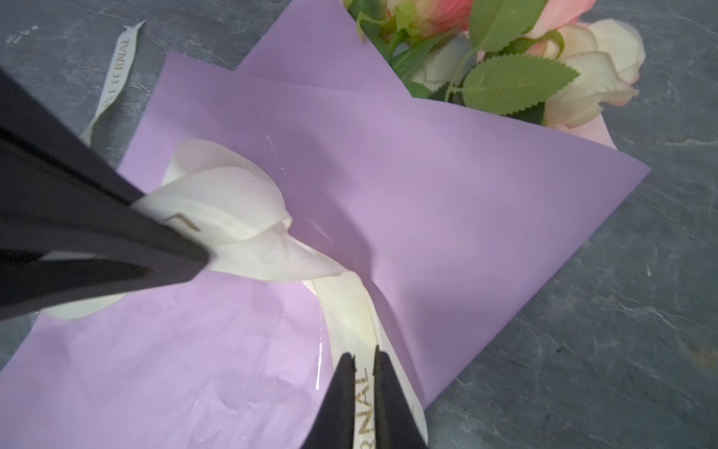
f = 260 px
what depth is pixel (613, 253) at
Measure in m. Around 0.168 metres.
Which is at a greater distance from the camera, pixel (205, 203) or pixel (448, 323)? Pixel (448, 323).
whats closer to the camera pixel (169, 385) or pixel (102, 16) Pixel (169, 385).
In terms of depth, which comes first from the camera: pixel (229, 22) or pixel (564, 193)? Pixel (564, 193).
